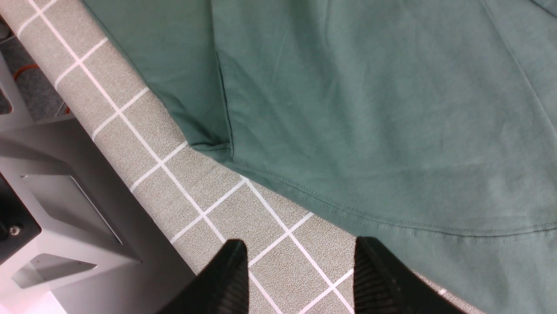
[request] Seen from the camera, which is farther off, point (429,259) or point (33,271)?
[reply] point (33,271)
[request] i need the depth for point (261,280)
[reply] 11 inches
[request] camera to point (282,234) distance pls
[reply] 11 inches
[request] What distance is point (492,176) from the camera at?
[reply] 11 inches
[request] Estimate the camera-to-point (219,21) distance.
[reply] 11 inches
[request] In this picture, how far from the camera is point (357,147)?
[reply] 11 inches
